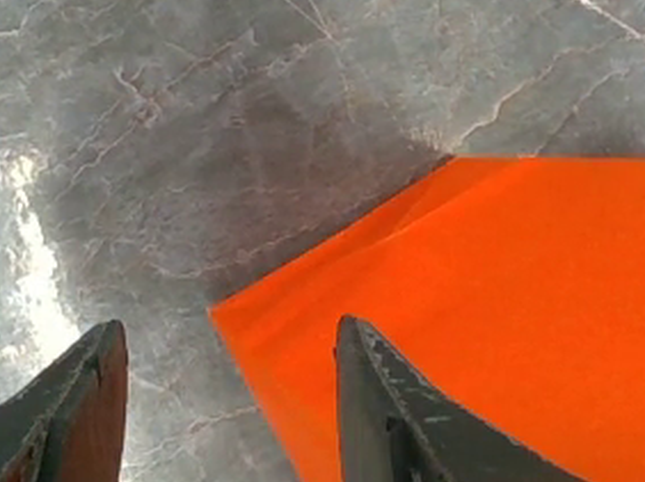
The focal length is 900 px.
the surface at <85, 295> distance from viewpoint: 31.7cm.
the surface at <113, 167> camera distance: 31.3cm.
the surface at <470, 444> vs the surface at <44, 92> closest: The surface at <470, 444>.
the surface at <239, 92> distance to camera: 31.9cm.
the surface at <344, 122> z distance from camera: 33.0cm.
